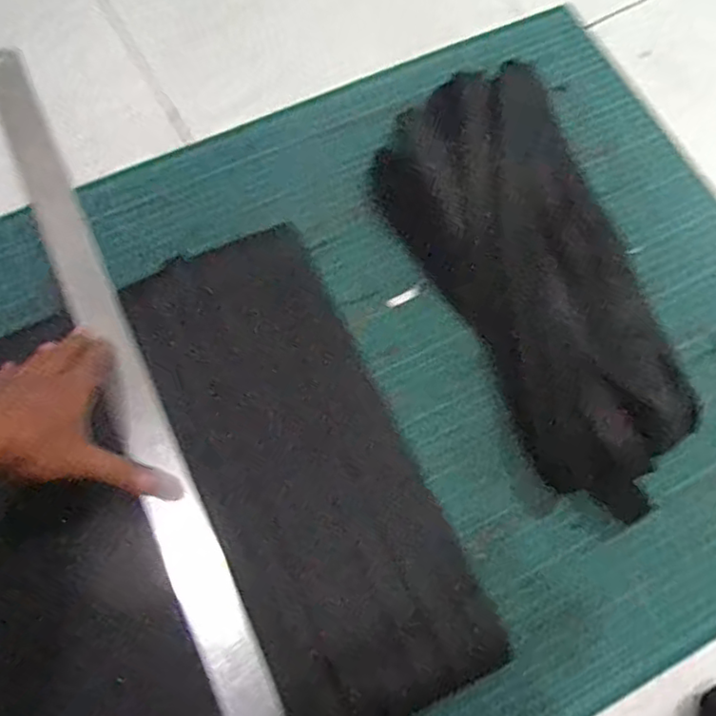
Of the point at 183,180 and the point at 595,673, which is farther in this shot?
the point at 183,180

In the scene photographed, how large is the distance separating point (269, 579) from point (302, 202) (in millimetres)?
341

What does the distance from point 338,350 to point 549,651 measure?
294 mm

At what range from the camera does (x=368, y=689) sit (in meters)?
0.503

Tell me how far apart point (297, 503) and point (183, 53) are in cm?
49.2

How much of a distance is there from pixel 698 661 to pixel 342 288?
1.366 feet

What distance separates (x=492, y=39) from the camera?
71.4cm

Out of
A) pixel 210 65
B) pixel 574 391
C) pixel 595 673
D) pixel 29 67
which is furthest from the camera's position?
pixel 210 65

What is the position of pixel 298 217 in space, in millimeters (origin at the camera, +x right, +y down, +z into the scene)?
(-57, -135, 621)

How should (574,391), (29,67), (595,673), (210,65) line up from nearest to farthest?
(595,673)
(574,391)
(29,67)
(210,65)

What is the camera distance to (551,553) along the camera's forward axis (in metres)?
0.539

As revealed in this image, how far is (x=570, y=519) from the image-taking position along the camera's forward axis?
547mm

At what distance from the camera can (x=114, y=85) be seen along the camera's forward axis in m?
0.667

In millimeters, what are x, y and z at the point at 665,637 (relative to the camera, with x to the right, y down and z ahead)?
(241, 219, 524)

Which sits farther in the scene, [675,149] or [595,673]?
[675,149]

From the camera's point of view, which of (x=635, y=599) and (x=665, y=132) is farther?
(x=665, y=132)

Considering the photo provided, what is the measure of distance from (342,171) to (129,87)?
25.3cm

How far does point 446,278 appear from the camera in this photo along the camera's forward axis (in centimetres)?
61.0

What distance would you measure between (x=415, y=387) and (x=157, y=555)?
0.250 m

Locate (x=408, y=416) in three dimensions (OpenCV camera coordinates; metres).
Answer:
(0.044, 0.050, 0.570)

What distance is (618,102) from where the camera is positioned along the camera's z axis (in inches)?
27.01

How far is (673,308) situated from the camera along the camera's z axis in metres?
0.617

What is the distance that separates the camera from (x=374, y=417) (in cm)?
56.8
